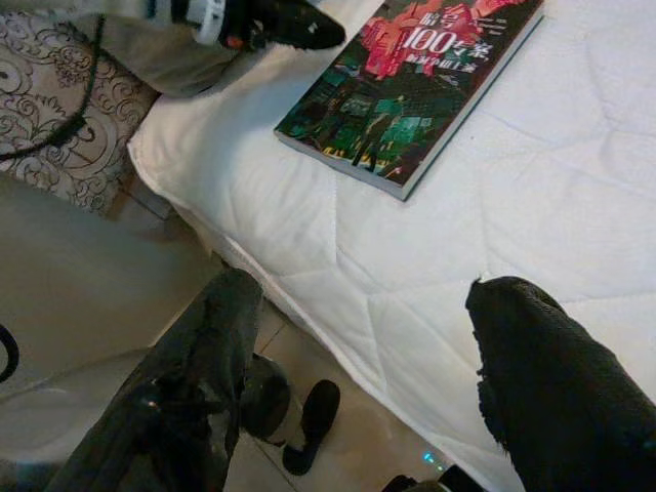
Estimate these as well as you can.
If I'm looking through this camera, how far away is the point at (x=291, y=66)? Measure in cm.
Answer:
41.1 cm.
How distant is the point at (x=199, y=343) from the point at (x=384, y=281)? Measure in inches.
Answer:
9.3 in.
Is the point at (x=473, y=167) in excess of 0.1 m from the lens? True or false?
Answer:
True.
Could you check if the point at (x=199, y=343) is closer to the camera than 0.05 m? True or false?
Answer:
False.
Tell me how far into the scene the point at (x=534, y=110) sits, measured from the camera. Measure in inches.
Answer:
11.7 in.
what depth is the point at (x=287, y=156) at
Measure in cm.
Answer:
37.3 cm.
